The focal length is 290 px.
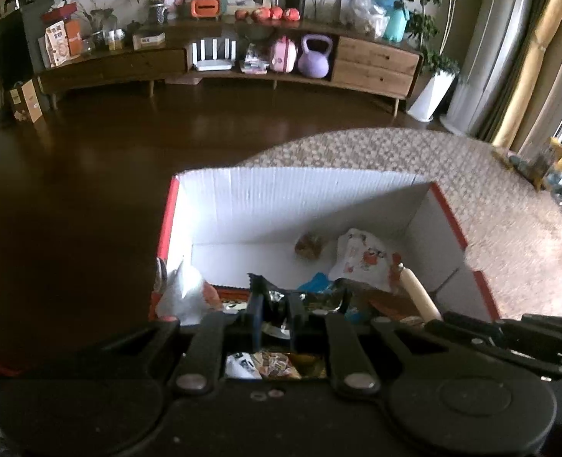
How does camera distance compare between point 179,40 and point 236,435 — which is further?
point 179,40

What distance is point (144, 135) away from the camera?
1296mm

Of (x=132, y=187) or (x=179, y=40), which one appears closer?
(x=132, y=187)

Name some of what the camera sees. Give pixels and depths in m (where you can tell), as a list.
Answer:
- dark floor [72,201]: 1.002 m
- dark foil snack packet [283,297]

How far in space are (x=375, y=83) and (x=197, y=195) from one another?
1590 millimetres

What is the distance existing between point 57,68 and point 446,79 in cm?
251.8

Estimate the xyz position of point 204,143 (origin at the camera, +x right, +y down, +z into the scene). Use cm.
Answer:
(-36.1, -40.4, 127.8)

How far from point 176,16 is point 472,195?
5.893 ft

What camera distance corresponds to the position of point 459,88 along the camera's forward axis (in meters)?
1.473

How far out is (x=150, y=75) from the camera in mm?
1423

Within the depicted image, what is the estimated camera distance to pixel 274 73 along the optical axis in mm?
1476

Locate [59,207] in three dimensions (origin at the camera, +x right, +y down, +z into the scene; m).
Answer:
(-0.971, -0.096, 0.976)

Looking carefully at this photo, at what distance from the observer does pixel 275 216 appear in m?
0.306

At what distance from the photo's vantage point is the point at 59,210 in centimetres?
96.7

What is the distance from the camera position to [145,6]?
48.87 inches

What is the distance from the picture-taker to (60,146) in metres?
1.227

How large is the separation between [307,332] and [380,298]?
195 mm
